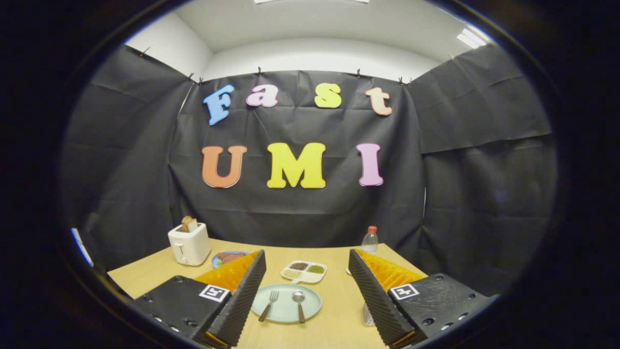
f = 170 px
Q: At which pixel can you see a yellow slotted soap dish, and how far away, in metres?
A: Can't see any yellow slotted soap dish.
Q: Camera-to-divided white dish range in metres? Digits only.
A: 0.548
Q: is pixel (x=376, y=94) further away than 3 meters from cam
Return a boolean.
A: False
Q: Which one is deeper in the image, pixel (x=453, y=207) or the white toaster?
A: pixel (x=453, y=207)
